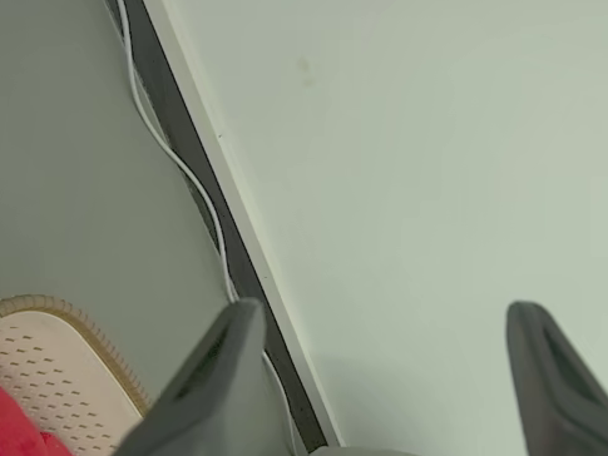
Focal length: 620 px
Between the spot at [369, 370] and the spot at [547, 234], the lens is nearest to the spot at [547, 234].
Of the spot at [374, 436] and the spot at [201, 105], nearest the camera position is the spot at [201, 105].
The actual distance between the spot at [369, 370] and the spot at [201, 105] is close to 0.385 m.
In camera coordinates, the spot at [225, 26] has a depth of 0.613 m.
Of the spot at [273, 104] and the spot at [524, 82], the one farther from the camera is the spot at [273, 104].
